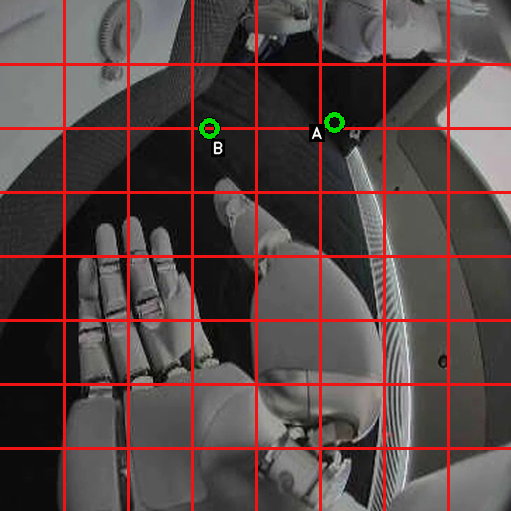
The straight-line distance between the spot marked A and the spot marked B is 4.0 feet.
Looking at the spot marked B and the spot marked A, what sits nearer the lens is the spot marked B.
